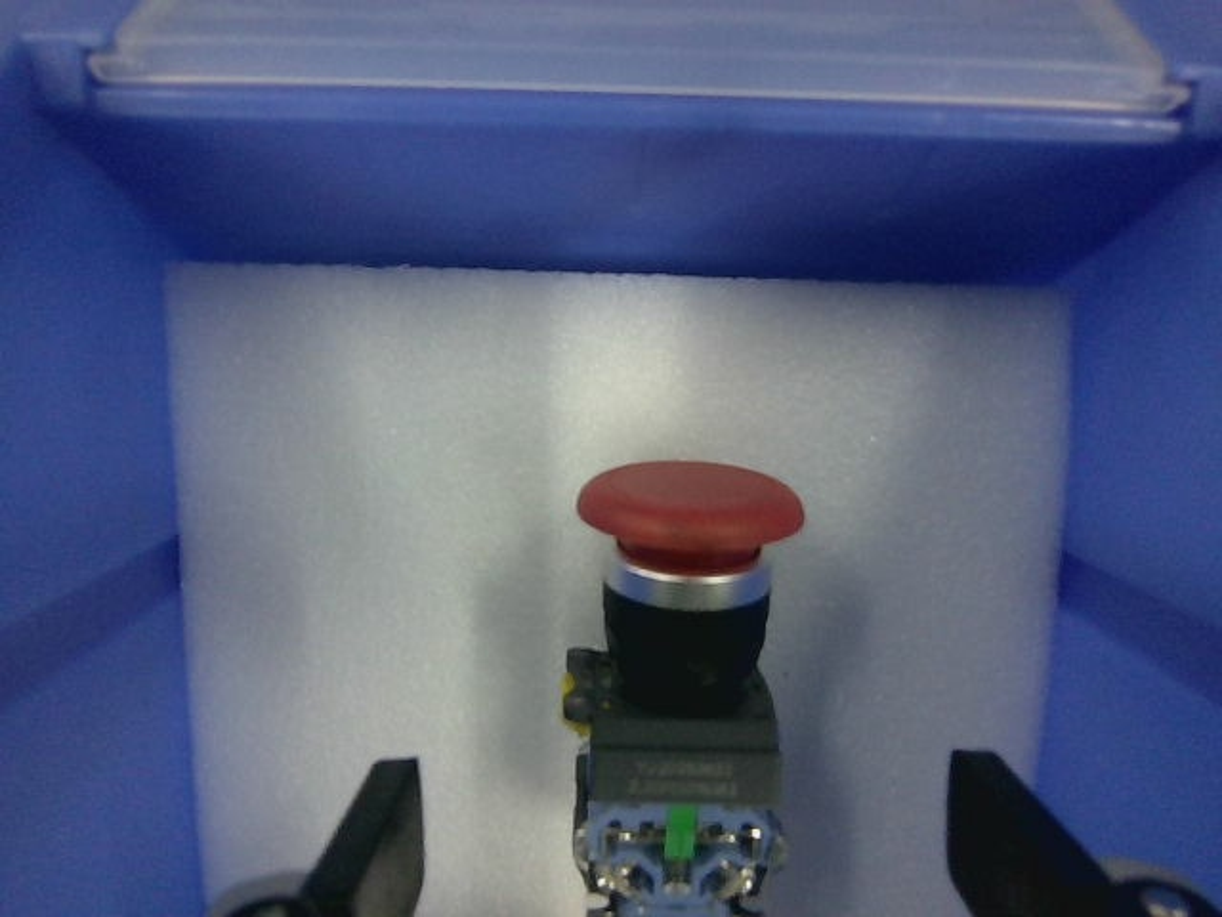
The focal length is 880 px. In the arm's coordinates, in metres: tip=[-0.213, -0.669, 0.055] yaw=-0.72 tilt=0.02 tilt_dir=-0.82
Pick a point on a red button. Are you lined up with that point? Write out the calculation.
Red button: pixel (680, 516)
Where the gripper would land: (682, 784)
Gap right in the image ≈ 0.000 m
Gap up in the image ≈ 0.049 m
Image right, in the arm's axes = (cos(yaw), sin(yaw)) = (cos(-0.72), sin(-0.72)) = (0.752, -0.659)
Image up, in the arm's axes = (-sin(yaw), cos(yaw)) = (0.659, 0.752)
Move = gap right × image right + gap up × image up = 0.000 × (0.752, -0.659) + 0.049 × (0.659, 0.752) = (0.032, 0.037) m
Target = tip + move = (-0.213, -0.669) + (0.032, 0.037) = (-0.181, -0.632) m
Distance to move = √(0.032² + 0.037²) = 0.049 m
Lined up (within 0.02 m)? 0.049 ≥ 0.02, so no
